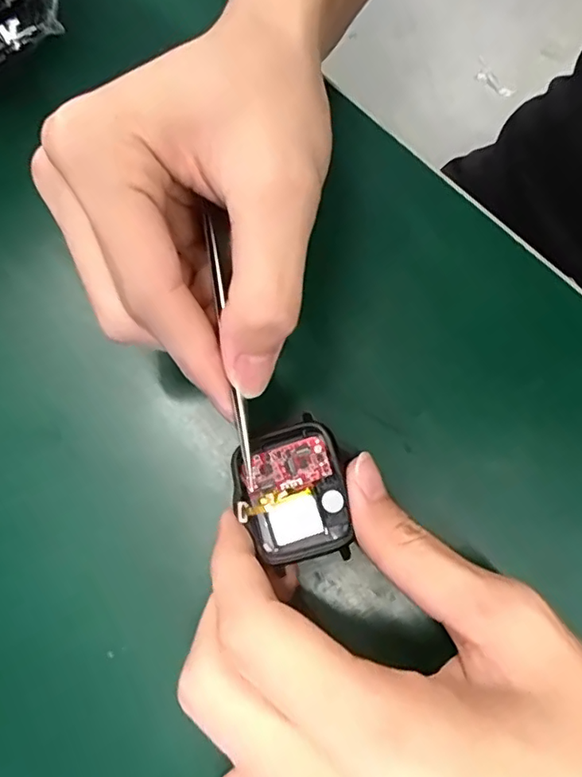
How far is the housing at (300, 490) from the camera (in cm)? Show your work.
Edges: (306, 413), (306, 560)
Physical size ≈ 5.0 cm
Size in pixels = 560 − 413 = 147 px
Focal length ≈ 540 px
Depth = focal length × physical size / size in pixels = 540 × 5.0 / 147 = 18.4 cm
